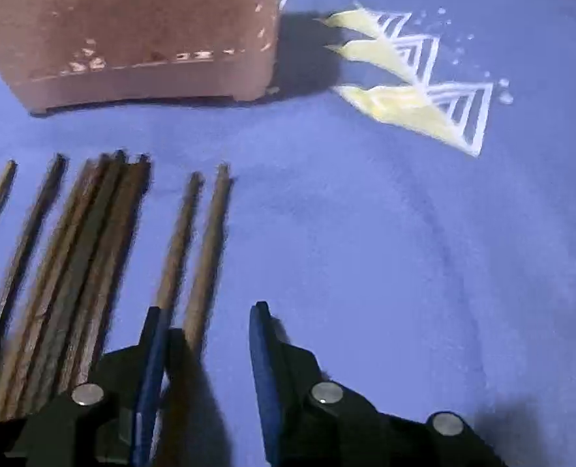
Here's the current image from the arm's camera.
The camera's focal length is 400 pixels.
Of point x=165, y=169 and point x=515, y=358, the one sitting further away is point x=165, y=169.
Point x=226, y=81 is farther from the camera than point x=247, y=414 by 6.3 centimetres.
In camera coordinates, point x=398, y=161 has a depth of 16.4 centimetres.
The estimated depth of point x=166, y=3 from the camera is 14.2 centimetres.
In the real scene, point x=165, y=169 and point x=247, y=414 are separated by 10.9 centimetres, point to point.
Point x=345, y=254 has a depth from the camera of 14.4 centimetres.
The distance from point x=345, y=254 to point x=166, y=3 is 12.5 centimetres.
